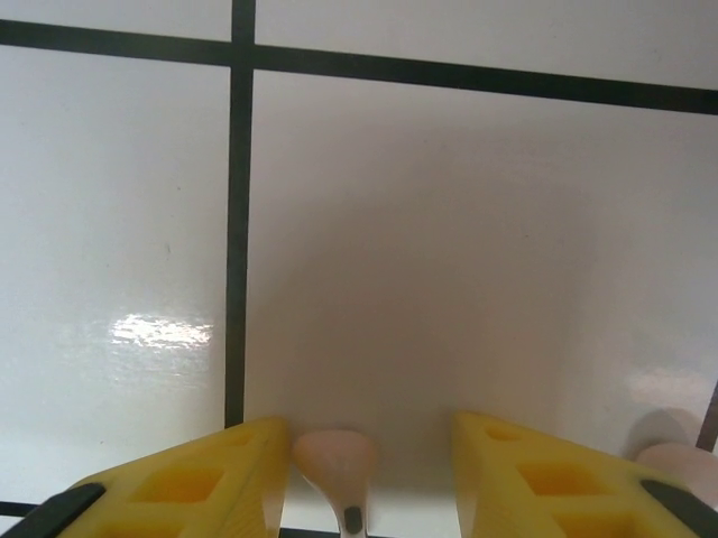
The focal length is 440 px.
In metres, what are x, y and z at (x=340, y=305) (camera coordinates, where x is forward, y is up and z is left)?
(0.087, -0.006, 0.004)

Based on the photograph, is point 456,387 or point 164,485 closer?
point 164,485

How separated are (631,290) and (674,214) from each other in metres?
0.016

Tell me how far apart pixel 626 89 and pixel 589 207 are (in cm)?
2.1

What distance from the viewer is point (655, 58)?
2.92 inches

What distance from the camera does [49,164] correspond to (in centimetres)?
8.1

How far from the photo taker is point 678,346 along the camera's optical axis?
0.087m

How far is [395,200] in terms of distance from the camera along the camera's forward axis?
0.266ft

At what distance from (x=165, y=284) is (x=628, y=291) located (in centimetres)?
9.0

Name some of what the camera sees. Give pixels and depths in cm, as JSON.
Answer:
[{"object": "salmon earbud", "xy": [334, 462], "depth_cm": 8.8}, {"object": "bench", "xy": [449, 224], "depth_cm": 8.2}]

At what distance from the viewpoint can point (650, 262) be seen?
3.27 inches

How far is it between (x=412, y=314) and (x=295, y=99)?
4.5 centimetres

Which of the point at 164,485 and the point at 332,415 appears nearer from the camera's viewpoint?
the point at 164,485

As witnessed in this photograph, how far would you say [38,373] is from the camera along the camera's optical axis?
92 mm

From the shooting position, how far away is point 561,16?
0.239ft

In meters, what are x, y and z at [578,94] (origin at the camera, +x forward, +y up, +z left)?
(0.076, 0.031, -0.038)

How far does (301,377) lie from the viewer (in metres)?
0.091
